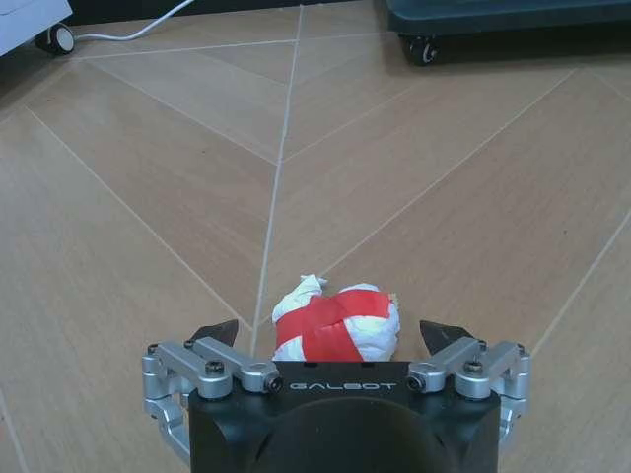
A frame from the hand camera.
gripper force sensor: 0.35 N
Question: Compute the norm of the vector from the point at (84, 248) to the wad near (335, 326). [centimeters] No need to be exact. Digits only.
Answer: 25

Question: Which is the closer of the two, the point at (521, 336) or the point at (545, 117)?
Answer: point at (521, 336)

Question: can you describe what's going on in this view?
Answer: a robot gripper is pointed down at a tan floor with pale lines running across it. a white crumpled bundle wrapped in red tape sits between its two fingers. at the top there are bits of wheeled furniture and a white cable.

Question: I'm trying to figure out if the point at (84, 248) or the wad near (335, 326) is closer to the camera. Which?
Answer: wad near (335, 326)

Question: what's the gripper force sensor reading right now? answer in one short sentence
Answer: the gripper force sensor reads 0.35 N.

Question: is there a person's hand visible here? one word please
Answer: no

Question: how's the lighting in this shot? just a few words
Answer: soft and a bit dim

